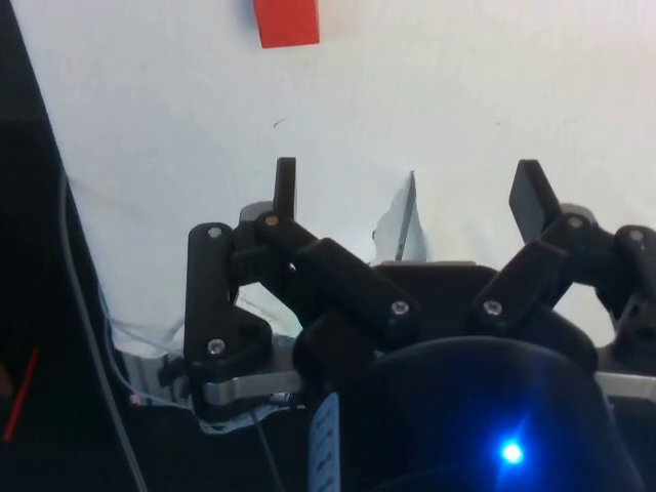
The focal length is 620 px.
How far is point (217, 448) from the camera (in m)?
1.052
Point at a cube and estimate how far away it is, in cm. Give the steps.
Location: (285, 22)
Edge pixels: (256, 24), (318, 20)
Apparent span = sqrt((318 - 256)^2 + (24 - 20)^2) = 62 px
Real span ≈ 5.1 cm
Depth = focal length * real span / apparent span = 620 * 5.1 / 62 = 51.0 cm
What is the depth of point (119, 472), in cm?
99.9
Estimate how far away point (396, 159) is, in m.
0.673
